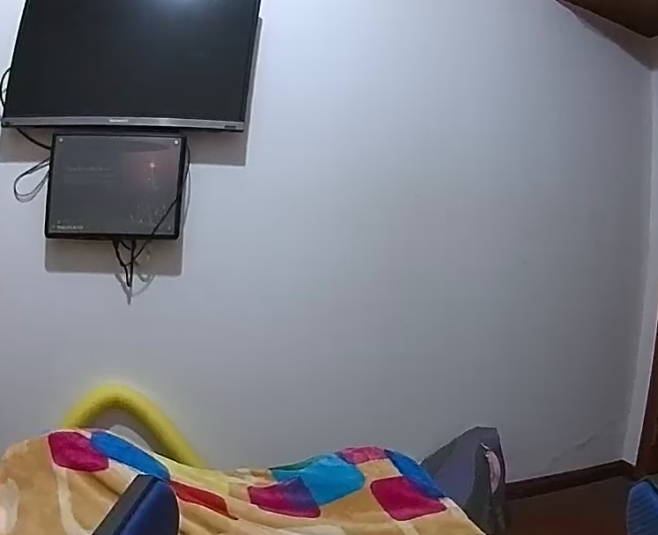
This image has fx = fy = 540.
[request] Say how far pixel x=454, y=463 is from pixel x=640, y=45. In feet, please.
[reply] That's roughly 6.4 ft.
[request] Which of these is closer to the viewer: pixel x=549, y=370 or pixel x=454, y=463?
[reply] Pixel x=454, y=463 is in front.
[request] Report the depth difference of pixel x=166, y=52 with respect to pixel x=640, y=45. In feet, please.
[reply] Close to -1.9 ft.
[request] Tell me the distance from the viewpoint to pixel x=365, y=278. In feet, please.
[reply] Depth: 5.5 ft.
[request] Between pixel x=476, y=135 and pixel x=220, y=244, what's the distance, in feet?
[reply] Around 3.0 ft, point to point.
